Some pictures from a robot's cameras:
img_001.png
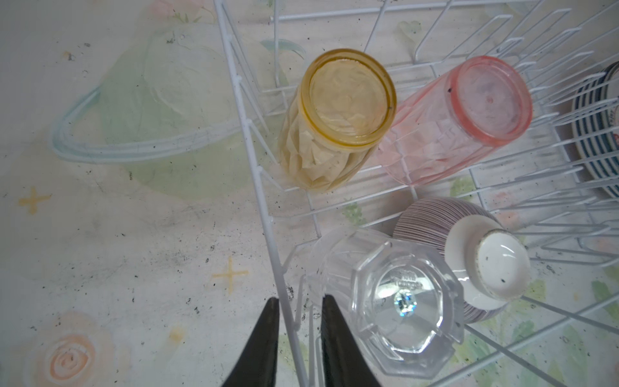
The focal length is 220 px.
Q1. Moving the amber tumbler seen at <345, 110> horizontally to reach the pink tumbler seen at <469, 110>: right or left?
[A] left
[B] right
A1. [B]

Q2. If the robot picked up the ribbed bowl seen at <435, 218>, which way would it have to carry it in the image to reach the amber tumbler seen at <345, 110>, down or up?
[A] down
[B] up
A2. [B]

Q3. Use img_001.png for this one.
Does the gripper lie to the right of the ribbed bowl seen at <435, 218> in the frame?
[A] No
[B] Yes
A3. [A]

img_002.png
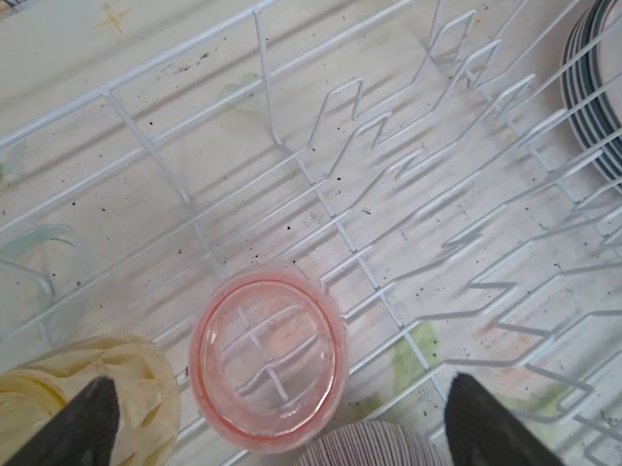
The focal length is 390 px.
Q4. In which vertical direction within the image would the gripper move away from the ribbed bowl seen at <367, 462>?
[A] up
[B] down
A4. [A]

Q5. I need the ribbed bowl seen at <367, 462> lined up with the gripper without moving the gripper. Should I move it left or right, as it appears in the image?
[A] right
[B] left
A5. [B]

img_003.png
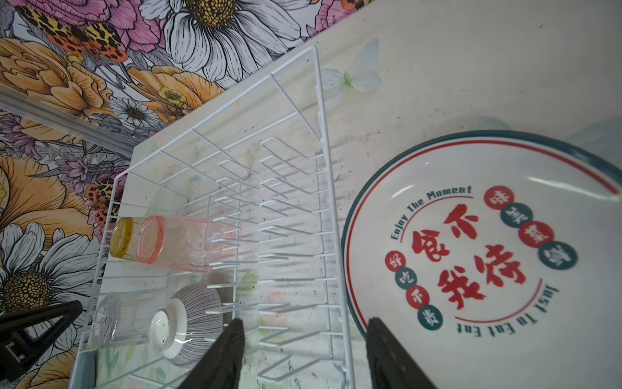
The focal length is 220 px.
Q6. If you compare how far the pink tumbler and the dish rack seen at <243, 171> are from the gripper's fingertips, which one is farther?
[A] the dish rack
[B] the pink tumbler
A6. [A]

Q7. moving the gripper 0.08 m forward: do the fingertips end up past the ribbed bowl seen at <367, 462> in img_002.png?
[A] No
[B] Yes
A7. [B]

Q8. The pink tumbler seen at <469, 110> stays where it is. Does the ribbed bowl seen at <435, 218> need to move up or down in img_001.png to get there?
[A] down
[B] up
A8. [B]

